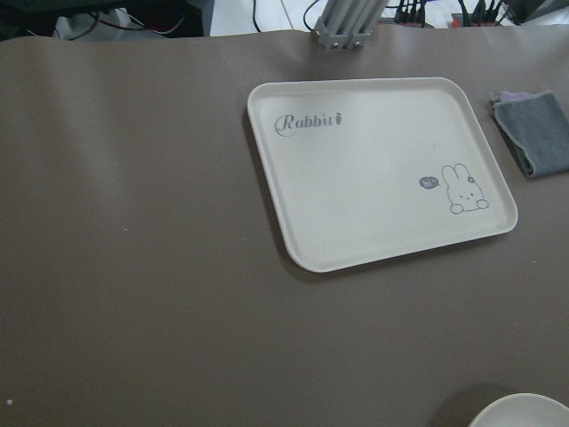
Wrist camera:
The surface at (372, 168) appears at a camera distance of 0.48 m.
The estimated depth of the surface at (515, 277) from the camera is 0.48 m.
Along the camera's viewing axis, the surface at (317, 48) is 0.52 m out.
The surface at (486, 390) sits 0.42 m from the camera.
